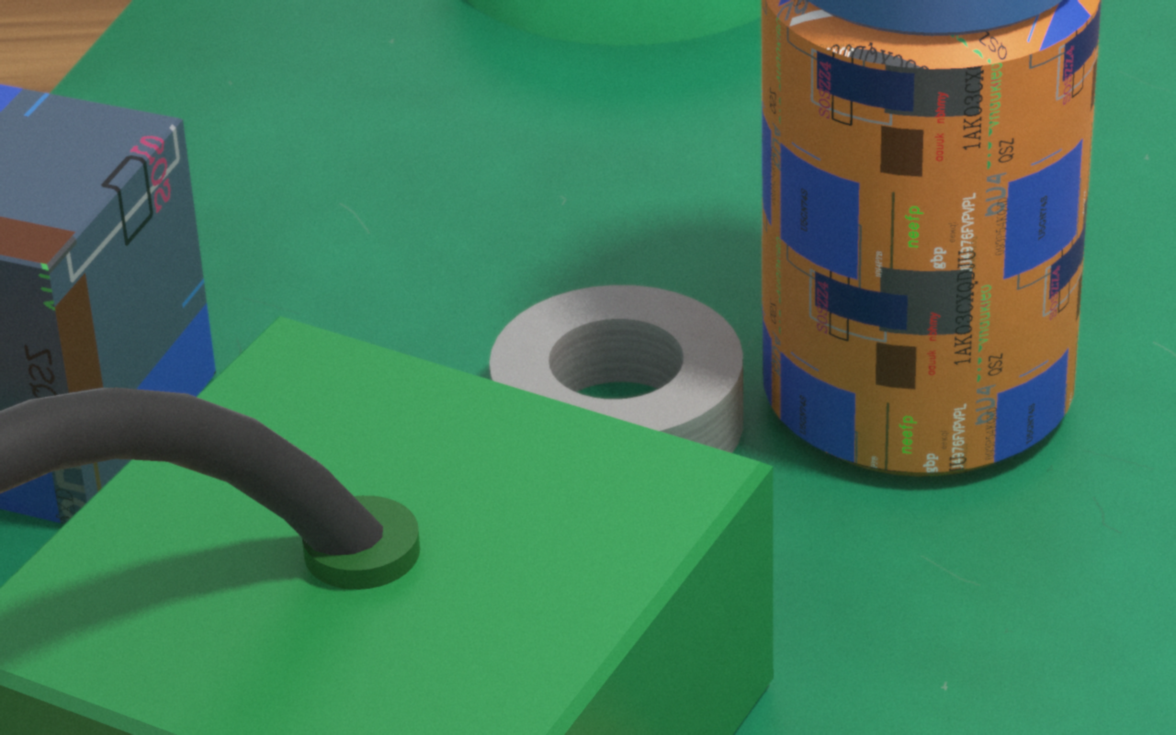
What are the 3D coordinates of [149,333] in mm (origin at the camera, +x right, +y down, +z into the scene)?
(-103, -8, 755)

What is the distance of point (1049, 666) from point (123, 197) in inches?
9.13

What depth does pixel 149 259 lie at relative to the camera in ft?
2.453

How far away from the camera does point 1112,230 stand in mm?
831

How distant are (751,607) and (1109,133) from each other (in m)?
0.249

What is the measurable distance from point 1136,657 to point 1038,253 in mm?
92

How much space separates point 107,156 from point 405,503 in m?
0.135

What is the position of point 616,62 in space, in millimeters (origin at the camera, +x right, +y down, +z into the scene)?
(8, -86, 906)

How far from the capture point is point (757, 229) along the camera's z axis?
83.7 cm

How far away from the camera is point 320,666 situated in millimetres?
614

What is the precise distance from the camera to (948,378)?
2.391 feet

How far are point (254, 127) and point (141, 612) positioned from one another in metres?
0.281

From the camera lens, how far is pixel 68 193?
2.380 feet

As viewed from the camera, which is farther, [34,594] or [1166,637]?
[1166,637]

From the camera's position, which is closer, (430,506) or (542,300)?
(430,506)

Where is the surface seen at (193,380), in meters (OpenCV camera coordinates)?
(-0.096, 0.003, 0.783)

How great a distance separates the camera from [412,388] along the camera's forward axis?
0.684 meters

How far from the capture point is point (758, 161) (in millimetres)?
863

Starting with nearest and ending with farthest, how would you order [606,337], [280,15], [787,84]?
[787,84]
[606,337]
[280,15]

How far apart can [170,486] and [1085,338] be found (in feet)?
0.819

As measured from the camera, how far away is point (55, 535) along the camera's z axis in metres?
0.649

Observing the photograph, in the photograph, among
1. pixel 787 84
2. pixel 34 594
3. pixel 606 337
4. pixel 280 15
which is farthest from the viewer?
pixel 280 15

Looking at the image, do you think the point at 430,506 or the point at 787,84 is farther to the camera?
the point at 787,84
